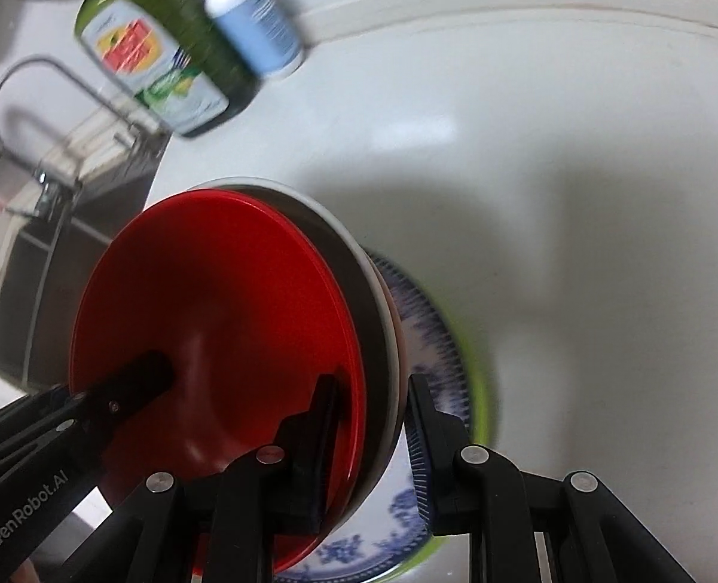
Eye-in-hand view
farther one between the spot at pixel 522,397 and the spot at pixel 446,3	The spot at pixel 446,3.
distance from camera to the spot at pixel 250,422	6 inches.
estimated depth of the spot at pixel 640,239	7 inches.
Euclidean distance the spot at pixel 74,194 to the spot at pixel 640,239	31 inches.
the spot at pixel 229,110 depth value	13 inches.
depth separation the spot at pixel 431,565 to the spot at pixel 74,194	13 inches.
